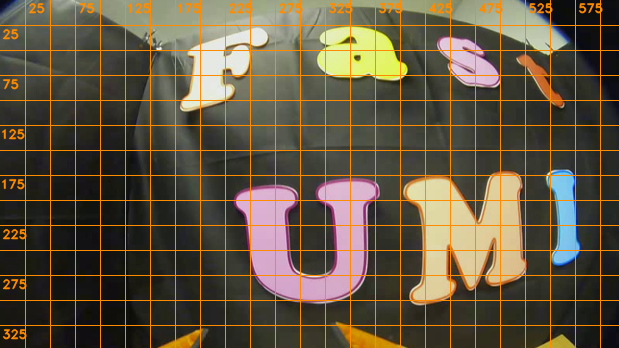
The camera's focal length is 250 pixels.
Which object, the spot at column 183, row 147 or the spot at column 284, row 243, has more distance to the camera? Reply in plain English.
The spot at column 183, row 147 is more distant.
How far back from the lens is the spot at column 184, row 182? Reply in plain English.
I'd say 55.7 cm.
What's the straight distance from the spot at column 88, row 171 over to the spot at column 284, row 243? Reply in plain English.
About 50.3 cm.
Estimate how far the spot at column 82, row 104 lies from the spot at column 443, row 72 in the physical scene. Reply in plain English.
Around 89.8 cm, point to point.
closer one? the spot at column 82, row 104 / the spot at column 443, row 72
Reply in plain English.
It looks like the spot at column 82, row 104 is nearer.
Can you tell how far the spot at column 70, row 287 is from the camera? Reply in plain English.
I'd estimate 28.7 cm.
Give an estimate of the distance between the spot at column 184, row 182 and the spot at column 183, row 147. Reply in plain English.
My estimate is 10.8 cm.
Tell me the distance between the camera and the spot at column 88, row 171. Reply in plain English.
It's roughly 41.4 cm from the lens.
